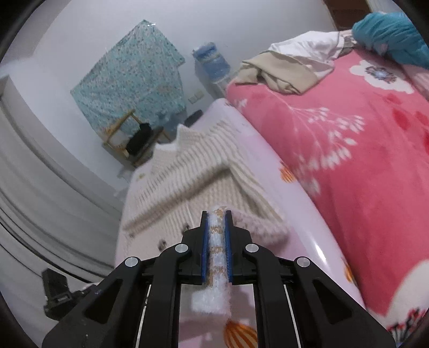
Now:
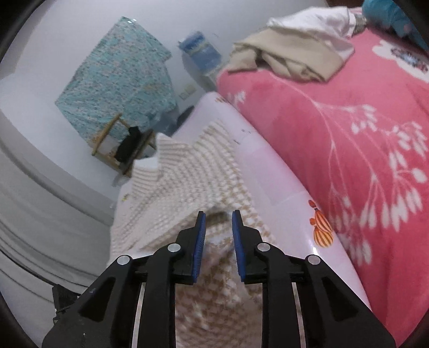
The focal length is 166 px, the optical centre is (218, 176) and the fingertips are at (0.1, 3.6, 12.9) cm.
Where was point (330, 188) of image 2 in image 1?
[292, 152]
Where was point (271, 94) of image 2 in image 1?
[263, 101]
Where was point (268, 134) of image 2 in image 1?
[259, 127]
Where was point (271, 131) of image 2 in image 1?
[261, 124]
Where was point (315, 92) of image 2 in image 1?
[292, 100]
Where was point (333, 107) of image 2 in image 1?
[300, 109]
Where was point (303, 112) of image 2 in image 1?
[281, 112]
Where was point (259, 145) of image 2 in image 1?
[252, 133]
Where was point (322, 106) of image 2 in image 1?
[294, 108]
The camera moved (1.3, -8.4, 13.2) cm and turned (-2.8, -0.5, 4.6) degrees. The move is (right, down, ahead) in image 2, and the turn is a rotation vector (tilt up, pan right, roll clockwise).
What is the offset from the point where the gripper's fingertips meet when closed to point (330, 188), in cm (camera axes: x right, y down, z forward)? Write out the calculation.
Same point in image 1: (292, 152)
Lens distortion: too large to triangulate
Depth ≈ 16.1 cm
Right of the camera ≈ 13.1 cm
Down from the camera ≈ 1.4 cm
Offset = (right, down, depth) - fingertips = (13.1, 1.4, 16.1) - (0.1, 3.6, 12.9) = (13.0, -2.2, 3.2) cm
Between the fingers? no
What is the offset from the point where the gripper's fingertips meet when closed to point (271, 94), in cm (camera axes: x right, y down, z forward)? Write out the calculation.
Same point in image 1: (263, 101)
Lens distortion: large, but it has little effect on this depth
Corrected for the turn = (263, 101) rotated by (2.8, 0.5, -4.6) degrees = (259, 87)
Shift in x = 259 - 271 = -12 px
Pixels from centre = 259 - 218 = 41 px
Depth = (focal length × move right - pixels from centre × move ahead) / shift = (166 × 1.3 - 41 × 13.2) / (-12) = (215.8 - 541.2) / (-12) = -325.4 / (-12) = 27.1 cm
Right of the camera ≈ 9.9 cm
Down from the camera ≈ -15.3 cm
Offset = (right, down, depth) - fingertips = (9.9, -15.3, 27.1) - (0.1, 3.6, 12.9) = (9.8, -18.9, 14.2) cm
Between the fingers? no
